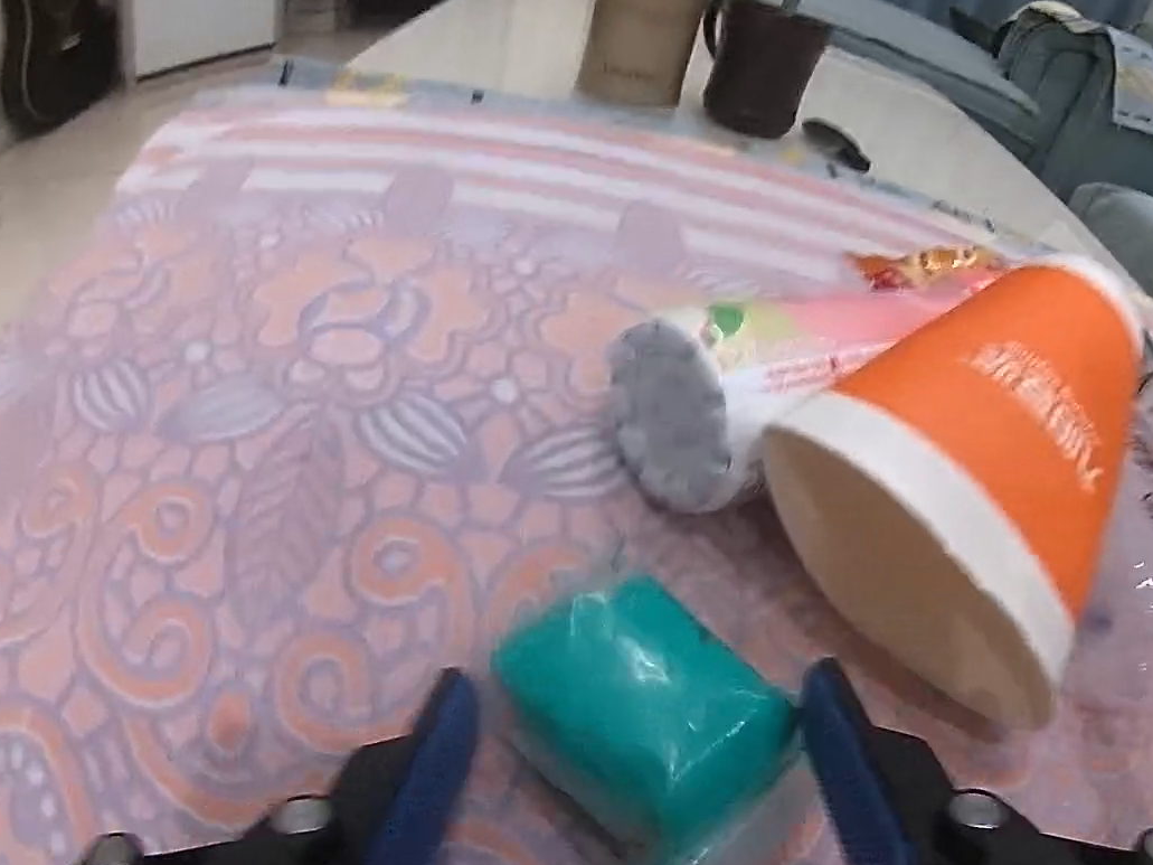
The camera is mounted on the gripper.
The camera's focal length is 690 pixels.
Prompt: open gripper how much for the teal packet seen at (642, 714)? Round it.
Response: From the image, the width of the teal packet seen at (642, 714) is estimated at 5 centimetres.

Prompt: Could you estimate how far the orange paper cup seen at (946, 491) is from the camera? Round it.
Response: The z-distance from the camera to the orange paper cup seen at (946, 491) is 12 centimetres.

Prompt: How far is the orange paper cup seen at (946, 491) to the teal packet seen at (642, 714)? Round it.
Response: A straight line from the orange paper cup seen at (946, 491) to the teal packet seen at (642, 714) would be 7 centimetres long.

